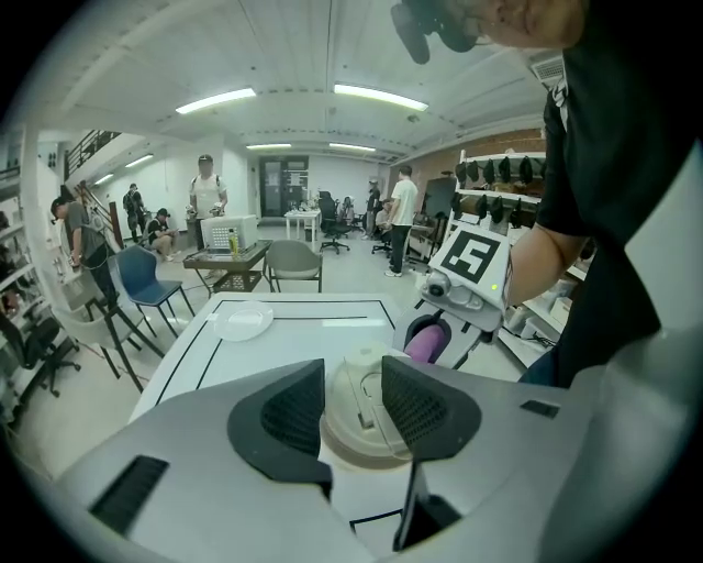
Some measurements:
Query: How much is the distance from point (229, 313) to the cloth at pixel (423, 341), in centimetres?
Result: Approximately 48.6 cm.
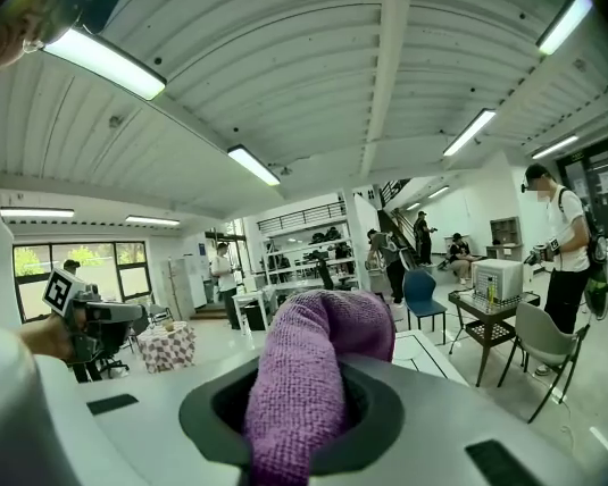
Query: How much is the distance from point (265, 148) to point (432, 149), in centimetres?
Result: Approximately 332.6 cm.
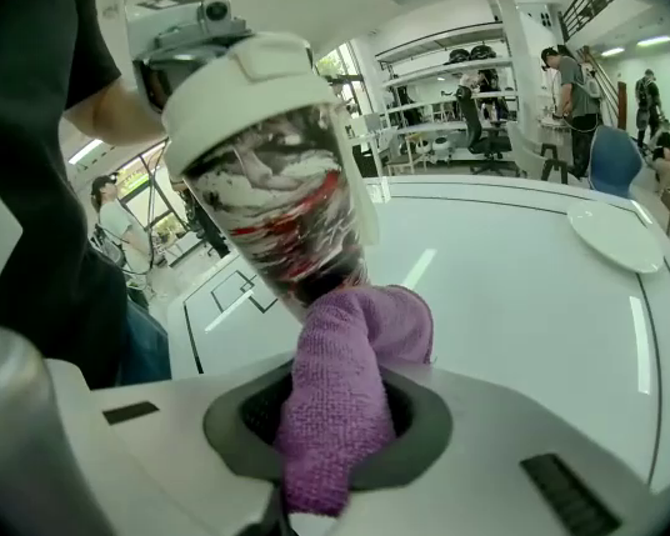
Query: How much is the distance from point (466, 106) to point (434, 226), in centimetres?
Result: Approximately 270.8 cm.
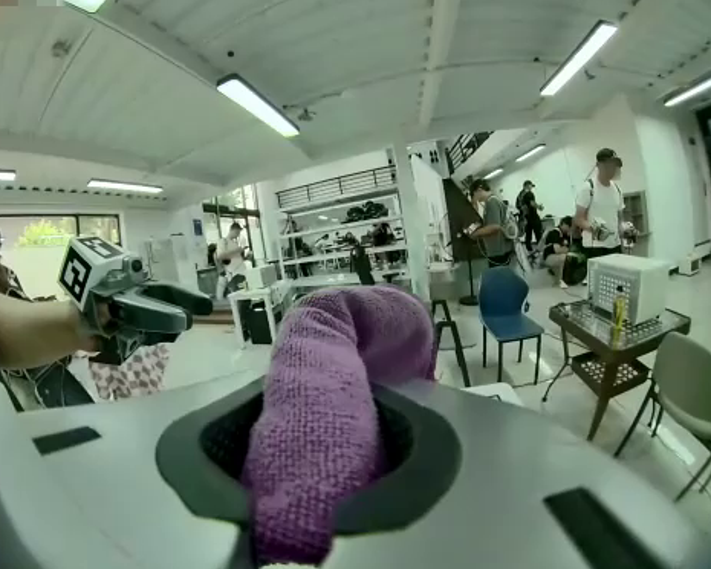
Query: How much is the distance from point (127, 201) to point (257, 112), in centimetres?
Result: Approximately 437.4 cm.
